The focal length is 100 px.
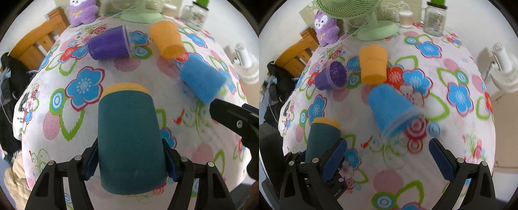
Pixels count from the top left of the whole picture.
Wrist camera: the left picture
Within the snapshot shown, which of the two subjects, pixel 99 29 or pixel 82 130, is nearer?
pixel 82 130

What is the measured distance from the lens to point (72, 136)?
144 millimetres

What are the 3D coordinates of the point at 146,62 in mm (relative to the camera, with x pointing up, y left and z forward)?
(101, -33, 179)

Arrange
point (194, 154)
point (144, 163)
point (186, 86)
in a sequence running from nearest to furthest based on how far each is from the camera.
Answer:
point (144, 163) < point (194, 154) < point (186, 86)

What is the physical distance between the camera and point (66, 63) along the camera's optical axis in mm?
191

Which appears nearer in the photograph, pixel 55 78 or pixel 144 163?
pixel 144 163

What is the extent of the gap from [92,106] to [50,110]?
0.343ft

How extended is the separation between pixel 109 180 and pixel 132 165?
2.5 cm

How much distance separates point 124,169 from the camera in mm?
69

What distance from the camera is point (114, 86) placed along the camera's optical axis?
107mm

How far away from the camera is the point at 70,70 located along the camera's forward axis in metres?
0.183

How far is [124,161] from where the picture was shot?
2.83 inches

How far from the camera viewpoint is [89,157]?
76mm

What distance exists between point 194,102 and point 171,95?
0.156ft

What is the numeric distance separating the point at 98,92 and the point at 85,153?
0.112 metres

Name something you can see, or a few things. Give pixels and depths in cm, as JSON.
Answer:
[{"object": "dark teal cup", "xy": [129, 140], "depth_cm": 8.0}, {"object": "blue cup", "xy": [202, 81], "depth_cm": 11.4}]

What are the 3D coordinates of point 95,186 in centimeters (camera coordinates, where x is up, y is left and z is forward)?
(-12.1, 5.7, 12.1)

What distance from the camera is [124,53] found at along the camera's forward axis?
152mm
